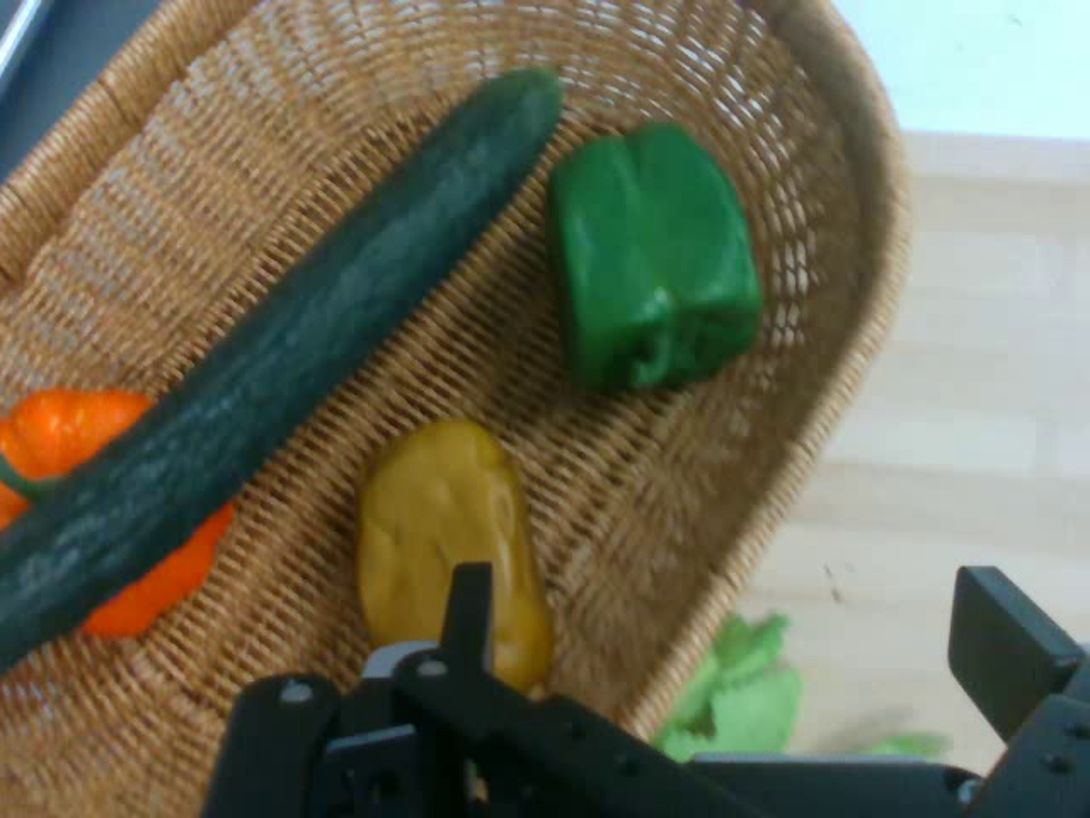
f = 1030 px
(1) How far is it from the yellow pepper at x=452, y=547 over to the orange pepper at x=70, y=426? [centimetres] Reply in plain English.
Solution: The real-world distance between the yellow pepper at x=452, y=547 and the orange pepper at x=70, y=426 is approximately 12.4 cm.
